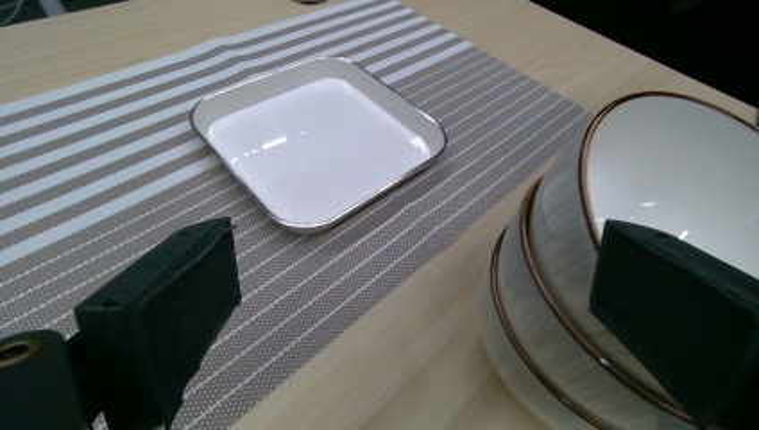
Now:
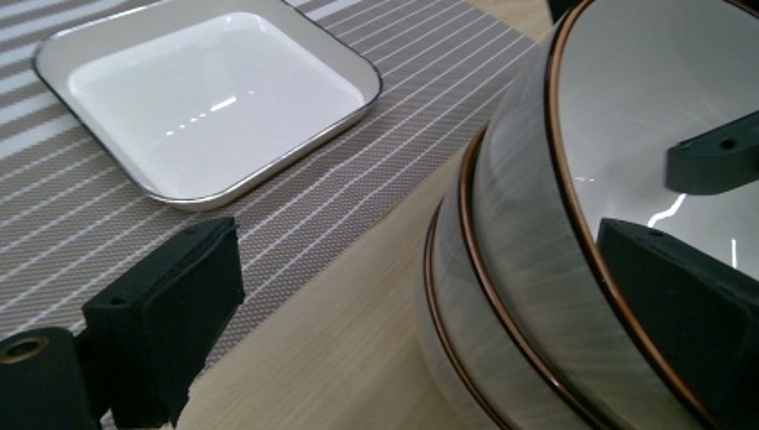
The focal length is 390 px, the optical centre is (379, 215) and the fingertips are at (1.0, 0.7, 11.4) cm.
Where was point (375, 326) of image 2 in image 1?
[443, 330]
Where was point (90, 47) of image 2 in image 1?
[227, 104]
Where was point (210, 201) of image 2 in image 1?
[315, 227]
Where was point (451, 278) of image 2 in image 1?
[515, 282]
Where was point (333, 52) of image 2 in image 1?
[404, 111]
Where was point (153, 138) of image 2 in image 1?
[270, 176]
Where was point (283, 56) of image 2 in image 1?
[364, 113]
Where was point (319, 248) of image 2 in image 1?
[398, 267]
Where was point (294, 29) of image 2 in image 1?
[372, 92]
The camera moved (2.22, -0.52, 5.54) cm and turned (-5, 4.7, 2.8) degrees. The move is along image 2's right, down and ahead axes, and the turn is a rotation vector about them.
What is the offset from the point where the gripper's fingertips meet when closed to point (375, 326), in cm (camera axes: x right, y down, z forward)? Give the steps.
In image 1: (443, 330)
Lens distortion: small
Without the rotation = (443, 330) rotated by (5, -4.7, -2.8) degrees = (414, 290)
Parallax in x = 414 - 375 = 39 px
Pixels from centre = 414 - 379 = 35 px
Depth = (focal length · move right - pixels from centre · move ahead) / parallax = (390 · 2.22 - 35 · 5.54) / 39 = (865.8 - 193.9) / 39 = 671.9 / 39 = 17.2 cm
Right of the camera = (x - centre x) · depth / focal length = (375 - 379) · 17.2 / 390 = -0.2 cm
Down from the camera = (y - centre y) · depth / focal length = (326 - 215) · 17.2 / 390 = 4.9 cm
Offset = (right, down, depth) - fingertips = (-0.2, 4.9, 17.2) - (1.0, 0.7, 11.4) = (-1.2, 4.2, 5.8) cm
Would closing now pinch that exact spot? no
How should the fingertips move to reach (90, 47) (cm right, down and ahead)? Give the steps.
In image 1: (227, 104)
Lens distortion: small
Without the rotation = (227, 104) rotated by (5, -4.7, -2.8) degrees = (177, 70)
Parallax in x = 177 - 90 = 87 px
Pixels from centre = 177 - 379 = -202 px
Depth = (focal length · move right - pixels from centre · move ahead) / parallax = (390 · 2.22 - (-202) · 5.54) / 87 = (865.8 - (-1119.08)) / 87 = 1984.88 / 87 = 22.8 cm
Right of the camera ≈ -17.1 cm
Down from the camera ≈ -10.0 cm
Offset = (right, down, depth) - fingertips = (-17.1, -10.0, 22.8) - (1.0, 0.7, 11.4) = (-18.1, -10.7, 11.4) cm
Would closing now pinch that exact spot? no
